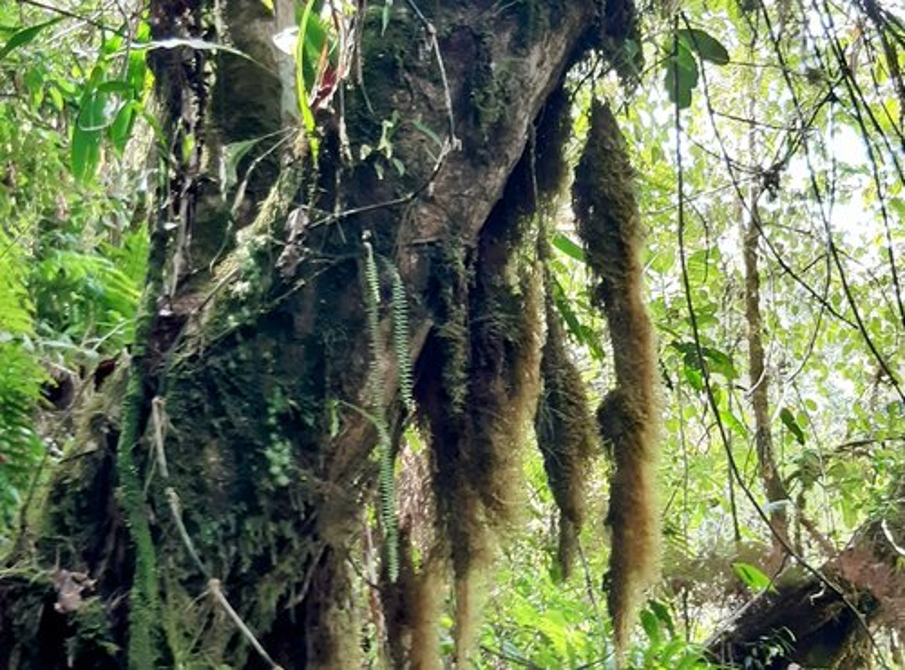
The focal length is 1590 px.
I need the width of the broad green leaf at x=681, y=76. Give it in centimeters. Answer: 5.0 centimeters
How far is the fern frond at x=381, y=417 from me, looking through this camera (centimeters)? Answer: 190.3 centimeters
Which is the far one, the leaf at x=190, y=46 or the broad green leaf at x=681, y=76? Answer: the broad green leaf
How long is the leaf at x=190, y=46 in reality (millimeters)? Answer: 174 millimeters
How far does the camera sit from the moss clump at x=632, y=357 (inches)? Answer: 90.2 inches
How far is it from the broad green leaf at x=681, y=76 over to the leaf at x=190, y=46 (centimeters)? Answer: 86.2 centimeters
